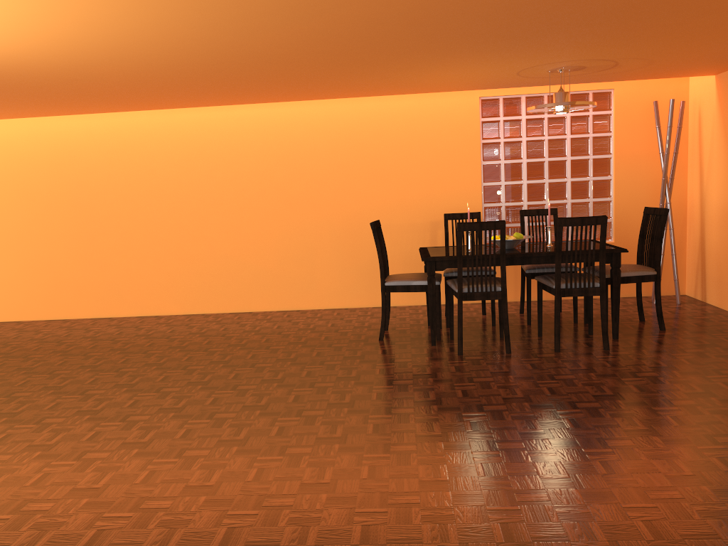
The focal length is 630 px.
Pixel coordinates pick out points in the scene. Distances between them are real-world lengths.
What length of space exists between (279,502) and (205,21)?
1840 millimetres

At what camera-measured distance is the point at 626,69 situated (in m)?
4.17

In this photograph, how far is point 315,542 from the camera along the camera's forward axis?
186 cm

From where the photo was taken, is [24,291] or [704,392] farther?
[24,291]

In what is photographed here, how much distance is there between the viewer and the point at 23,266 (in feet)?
18.4

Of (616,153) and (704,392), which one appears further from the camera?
(616,153)

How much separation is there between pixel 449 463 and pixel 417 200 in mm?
3255

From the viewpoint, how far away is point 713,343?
149 inches

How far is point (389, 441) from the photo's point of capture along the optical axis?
8.46 ft

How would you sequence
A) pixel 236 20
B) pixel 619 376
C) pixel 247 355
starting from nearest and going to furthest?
pixel 236 20, pixel 619 376, pixel 247 355

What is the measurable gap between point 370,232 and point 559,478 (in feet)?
11.2

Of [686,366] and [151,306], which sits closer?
[686,366]

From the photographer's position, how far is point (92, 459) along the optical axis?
255cm

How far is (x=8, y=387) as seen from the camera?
11.9ft

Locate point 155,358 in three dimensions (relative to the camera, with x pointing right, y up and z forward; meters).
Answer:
(-1.36, -0.56, 4.10)

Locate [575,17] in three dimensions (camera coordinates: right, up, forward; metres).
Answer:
(0.92, 1.11, 2.73)

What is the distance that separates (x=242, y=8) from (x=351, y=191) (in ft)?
9.91

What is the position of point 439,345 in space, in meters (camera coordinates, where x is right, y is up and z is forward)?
(0.48, -0.47, 4.07)

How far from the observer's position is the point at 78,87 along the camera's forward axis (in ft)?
12.4

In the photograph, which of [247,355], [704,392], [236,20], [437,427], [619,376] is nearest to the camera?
[236,20]

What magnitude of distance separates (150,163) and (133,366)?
215 centimetres

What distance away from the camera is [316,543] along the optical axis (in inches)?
73.2

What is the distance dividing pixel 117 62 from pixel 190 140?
221cm
